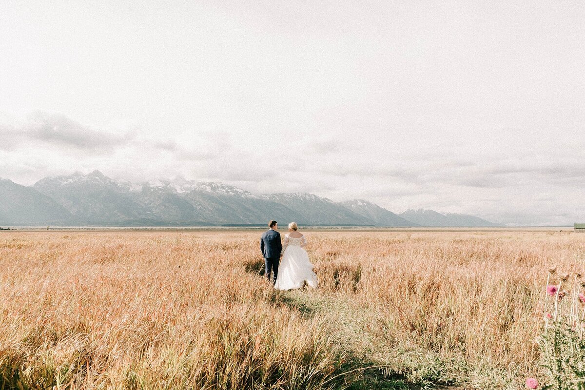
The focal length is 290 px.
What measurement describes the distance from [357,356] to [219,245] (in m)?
16.2

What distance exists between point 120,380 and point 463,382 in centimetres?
397

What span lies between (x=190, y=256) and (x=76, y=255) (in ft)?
16.1

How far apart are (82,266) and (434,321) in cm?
1079

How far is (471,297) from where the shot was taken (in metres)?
5.49

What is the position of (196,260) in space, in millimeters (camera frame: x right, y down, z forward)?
(-3860, 2642, 11578)

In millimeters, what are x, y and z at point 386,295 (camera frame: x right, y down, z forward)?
(2245, 2409, 6875)

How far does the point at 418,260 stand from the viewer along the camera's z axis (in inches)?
416

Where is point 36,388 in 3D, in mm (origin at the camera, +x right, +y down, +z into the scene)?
(-2170, 1637, 2434)

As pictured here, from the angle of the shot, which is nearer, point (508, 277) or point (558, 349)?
point (558, 349)

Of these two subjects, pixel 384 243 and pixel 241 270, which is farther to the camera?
pixel 384 243

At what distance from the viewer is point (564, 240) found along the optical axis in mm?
26719

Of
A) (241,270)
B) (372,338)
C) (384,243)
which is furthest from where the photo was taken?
(384,243)

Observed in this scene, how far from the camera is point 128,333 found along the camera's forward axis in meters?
3.44

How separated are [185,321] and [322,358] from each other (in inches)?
72.8

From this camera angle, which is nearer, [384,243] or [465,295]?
[465,295]

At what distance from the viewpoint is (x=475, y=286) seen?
5887mm

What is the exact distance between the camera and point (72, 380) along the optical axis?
236 centimetres

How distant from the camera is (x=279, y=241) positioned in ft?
33.9

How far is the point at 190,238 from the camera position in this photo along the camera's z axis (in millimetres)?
32125

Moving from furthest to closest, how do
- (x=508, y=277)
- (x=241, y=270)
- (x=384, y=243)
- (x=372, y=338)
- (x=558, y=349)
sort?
(x=384, y=243) → (x=241, y=270) → (x=508, y=277) → (x=372, y=338) → (x=558, y=349)

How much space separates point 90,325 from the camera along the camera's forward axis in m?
3.60

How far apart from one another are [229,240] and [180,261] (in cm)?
1766
